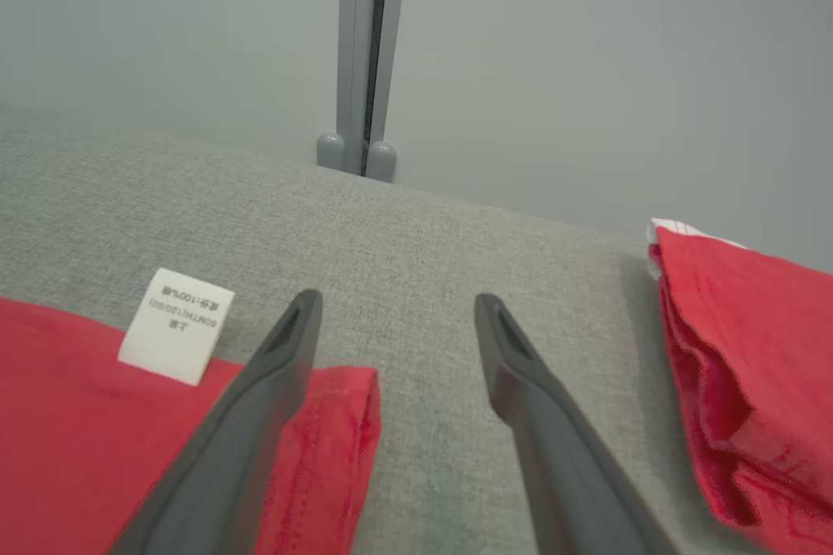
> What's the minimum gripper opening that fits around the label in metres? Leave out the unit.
0.025
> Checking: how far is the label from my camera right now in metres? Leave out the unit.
0.118
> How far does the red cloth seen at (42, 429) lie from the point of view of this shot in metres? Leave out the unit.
0.105
